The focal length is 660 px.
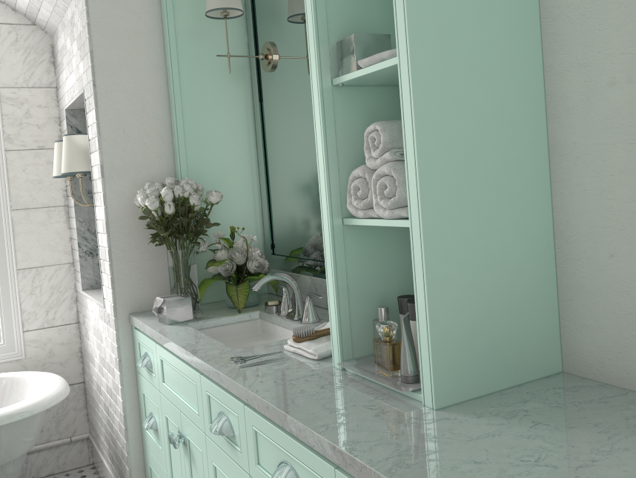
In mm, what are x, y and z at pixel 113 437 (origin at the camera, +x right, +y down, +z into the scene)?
(-1082, 1046, 3548)

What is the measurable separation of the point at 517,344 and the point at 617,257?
33cm

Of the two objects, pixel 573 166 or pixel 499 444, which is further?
pixel 573 166

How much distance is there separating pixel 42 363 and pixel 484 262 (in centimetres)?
339

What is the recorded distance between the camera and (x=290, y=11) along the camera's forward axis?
2.95 m

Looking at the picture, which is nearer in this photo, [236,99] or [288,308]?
[288,308]

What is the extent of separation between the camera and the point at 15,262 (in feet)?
13.3

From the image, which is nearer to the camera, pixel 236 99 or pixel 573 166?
pixel 573 166

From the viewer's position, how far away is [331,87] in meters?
1.93

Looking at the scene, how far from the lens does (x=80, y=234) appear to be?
13.1 ft

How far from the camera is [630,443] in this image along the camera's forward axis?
132 centimetres

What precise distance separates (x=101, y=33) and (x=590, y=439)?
8.95ft

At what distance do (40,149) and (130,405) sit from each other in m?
1.81

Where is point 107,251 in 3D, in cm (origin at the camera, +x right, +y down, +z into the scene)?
(-101, 6, 318)

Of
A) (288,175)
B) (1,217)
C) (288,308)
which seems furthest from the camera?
(1,217)

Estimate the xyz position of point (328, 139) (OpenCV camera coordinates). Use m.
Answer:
(0.03, -0.30, 1.93)

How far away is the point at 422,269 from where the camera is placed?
157 cm

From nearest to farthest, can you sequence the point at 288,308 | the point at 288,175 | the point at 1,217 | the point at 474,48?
the point at 474,48 < the point at 288,308 < the point at 288,175 < the point at 1,217

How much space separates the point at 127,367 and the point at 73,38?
1723mm

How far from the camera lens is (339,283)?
1969 millimetres

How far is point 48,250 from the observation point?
4.16 meters

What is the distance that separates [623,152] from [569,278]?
0.37 m

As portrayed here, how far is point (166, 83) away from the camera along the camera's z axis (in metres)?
3.25
